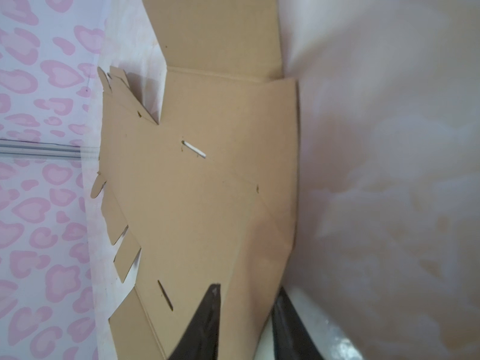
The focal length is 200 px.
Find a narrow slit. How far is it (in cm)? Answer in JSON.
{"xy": [164, 294], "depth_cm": 20.2}
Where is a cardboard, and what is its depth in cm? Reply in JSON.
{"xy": [204, 209], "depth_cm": 15.3}
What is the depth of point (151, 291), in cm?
22.9
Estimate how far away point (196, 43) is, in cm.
14.3
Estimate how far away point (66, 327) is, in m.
0.530
